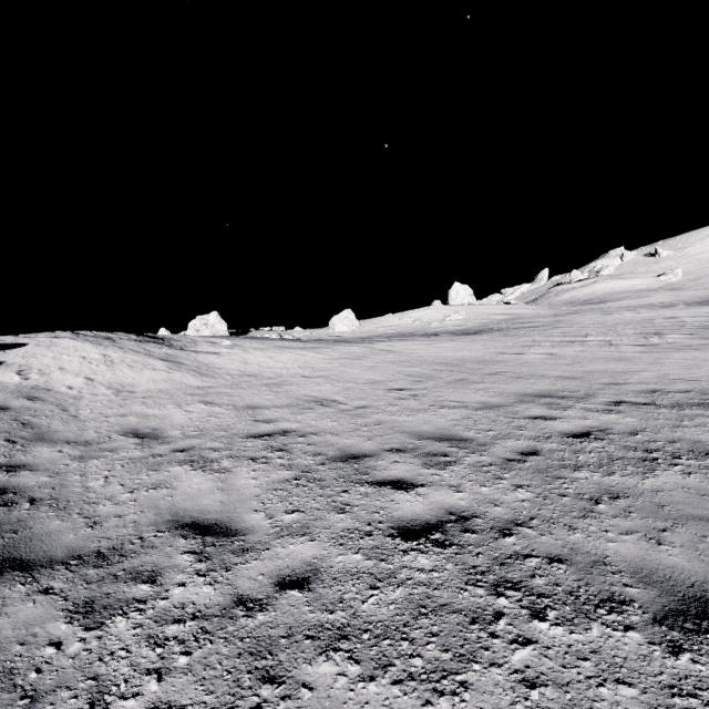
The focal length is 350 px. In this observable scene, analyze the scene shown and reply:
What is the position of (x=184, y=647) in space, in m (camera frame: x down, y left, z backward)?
(2.08, 1.21, -2.51)

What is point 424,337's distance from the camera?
25.7 m

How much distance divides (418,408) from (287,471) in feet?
13.4

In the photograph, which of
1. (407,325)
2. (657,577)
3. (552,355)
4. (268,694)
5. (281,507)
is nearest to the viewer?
(268,694)

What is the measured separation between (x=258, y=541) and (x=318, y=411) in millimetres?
5046

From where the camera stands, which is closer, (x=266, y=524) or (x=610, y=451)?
(x=266, y=524)

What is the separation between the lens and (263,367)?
1422cm

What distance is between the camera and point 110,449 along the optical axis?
21.5 feet

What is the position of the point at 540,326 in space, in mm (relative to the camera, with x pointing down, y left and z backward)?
(-2165, -14223, -27172)

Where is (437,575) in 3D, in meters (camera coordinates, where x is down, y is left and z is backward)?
(1.93, -0.72, -3.10)

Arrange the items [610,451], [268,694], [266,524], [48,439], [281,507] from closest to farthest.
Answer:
[268,694], [266,524], [281,507], [610,451], [48,439]

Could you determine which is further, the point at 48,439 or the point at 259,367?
the point at 259,367

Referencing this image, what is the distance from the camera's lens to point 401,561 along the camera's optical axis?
330 centimetres

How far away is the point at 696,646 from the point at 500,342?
18.8 m

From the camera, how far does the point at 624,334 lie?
19.8 metres

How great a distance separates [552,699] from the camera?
2020 mm

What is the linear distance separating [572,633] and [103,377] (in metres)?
12.7

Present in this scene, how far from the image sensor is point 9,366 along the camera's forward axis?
10938mm

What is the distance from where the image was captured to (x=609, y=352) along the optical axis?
14.9 meters

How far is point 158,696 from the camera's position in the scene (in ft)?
7.20

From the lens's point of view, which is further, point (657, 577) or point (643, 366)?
point (643, 366)

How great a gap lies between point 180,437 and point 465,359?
11658 mm

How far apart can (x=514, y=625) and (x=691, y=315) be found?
33392 mm
